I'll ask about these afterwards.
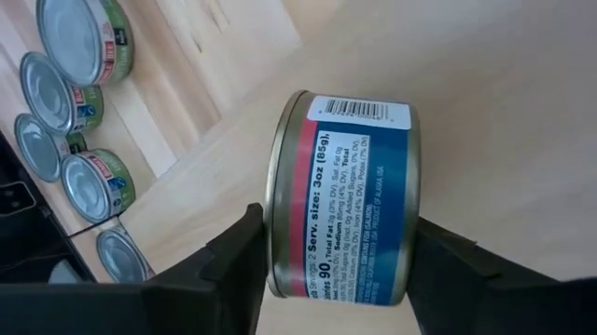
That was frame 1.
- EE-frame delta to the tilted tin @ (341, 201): 0.0 cm to the right, 1.8 cm up, 2.1 cm back
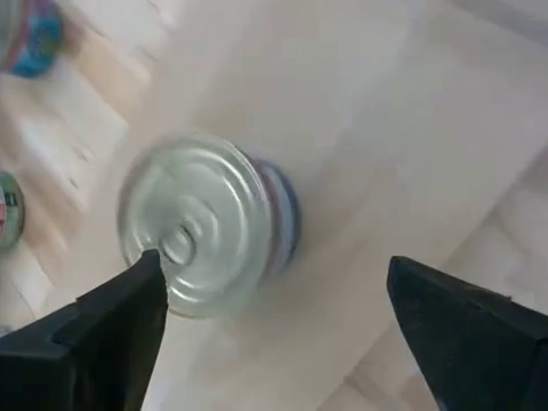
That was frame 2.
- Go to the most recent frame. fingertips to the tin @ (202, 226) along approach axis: 4.4 cm
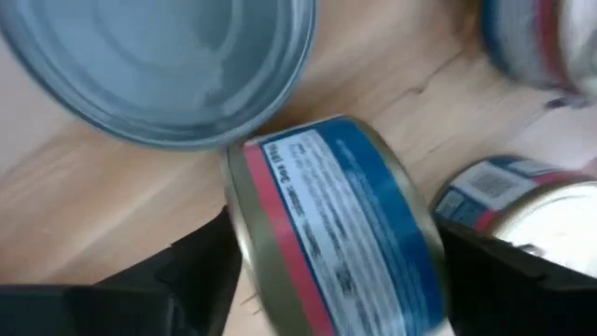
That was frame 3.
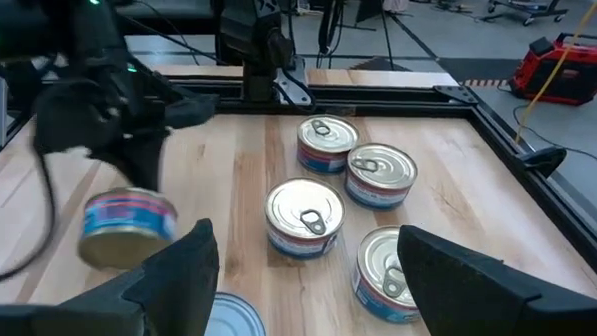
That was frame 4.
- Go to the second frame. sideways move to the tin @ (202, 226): 2.9 cm to the left
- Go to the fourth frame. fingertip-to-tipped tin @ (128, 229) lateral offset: 13.0 cm to the left
